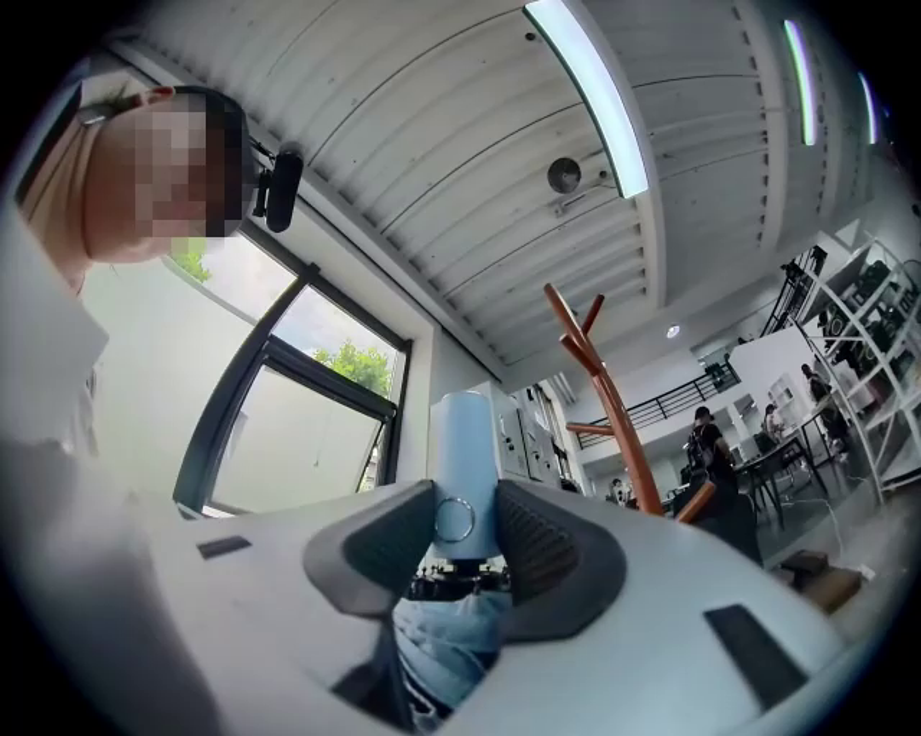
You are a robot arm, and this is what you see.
- Edge to edge, how wide is the handle at (x=465, y=467)?
- 33 mm
- How far away from the viewer does the coat stand at (x=612, y=403) sit?
- 318 mm
- Work out how far the handle at (x=465, y=467) is from the camera's viewpoint.
- 105 mm
